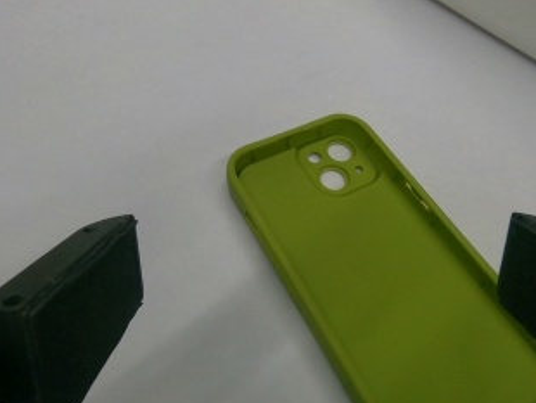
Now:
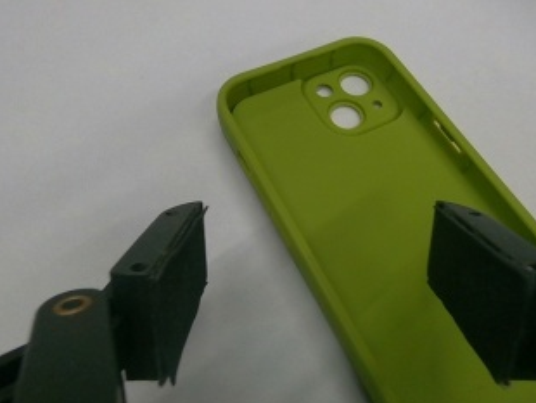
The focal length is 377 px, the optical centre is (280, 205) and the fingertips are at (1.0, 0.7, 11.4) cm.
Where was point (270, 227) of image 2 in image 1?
[273, 274]
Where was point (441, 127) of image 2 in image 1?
[412, 188]
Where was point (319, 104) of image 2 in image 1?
[310, 169]
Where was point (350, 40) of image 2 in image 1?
[335, 116]
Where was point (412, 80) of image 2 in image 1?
[386, 149]
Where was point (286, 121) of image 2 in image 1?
[283, 184]
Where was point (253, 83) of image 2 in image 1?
[255, 153]
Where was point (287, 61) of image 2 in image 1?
[284, 135]
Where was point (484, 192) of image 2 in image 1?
[449, 243]
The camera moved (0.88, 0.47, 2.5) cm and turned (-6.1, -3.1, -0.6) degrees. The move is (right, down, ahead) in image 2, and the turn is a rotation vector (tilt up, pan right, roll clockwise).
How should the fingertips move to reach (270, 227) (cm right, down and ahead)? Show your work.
Same point in image 1: (273, 274)
Lens distortion: small
Without the rotation = (273, 274) rotated by (6.1, 3.1, 0.6) degrees = (293, 233)
Parallax in x = 293 − 270 = 23 px
Pixels from centre = 293 − 280 = 13 px
Depth = (focal length × move right − pixels from centre × move ahead) ÷ parallax = (377 × 0.88 − 13 × 2.5) ÷ 23 = (331.76 − 32.5) ÷ 23 = 299.26 ÷ 23 = 13.0 cm
Right of the camera = (x − centre x) × depth ÷ focal length = (270 − 280) × 13.0 ÷ 377 = -0.3 cm
Down from the camera = (y − centre y) × depth ÷ focal length = (227 − 205) × 13.0 ÷ 377 = 0.8 cm
From the fingertips = (right, down, depth) − fingertips = (-0.3, 0.8, 13.0) − (1.0, 0.7, 11.4) = (-1.3, 0.1, 1.6) cm
If I closed now, would that point be between the fingertips? no
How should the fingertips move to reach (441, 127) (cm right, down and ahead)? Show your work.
Same point in image 1: (412, 188)
Lens distortion: small
Without the rotation = (412, 188) rotated by (6.1, 3.1, 0.6) degrees = (437, 148)
Parallax in y = 148 − 127 = 21 px
Pixels from centre = 148 − 205 = -57 px
Depth = (focal length × move down − pixels from centre × move ahead) ÷ parallax = (377 × 0.47 − (-57) × 2.5) ÷ 21 = (177.19 − (-142.5)) ÷ 21 = 319.69 ÷ 21 = 15.2 cm
Right of the camera = (x − centre x) × depth ÷ focal length = (441 − 280) × 15.2 ÷ 377 = 6.5 cm
Down from the camera = (y − centre y) × depth ÷ focal length = (127 − 205) × 15.2 ÷ 377 = -3.1 cm
From the fingertips = (right, down, depth) − fingertips = (6.5, -3.1, 15.2) − (1.0, 0.7, 11.4) = (5.5, -3.8, 3.8) cm
If I closed now, would that point be between the fingertips? no
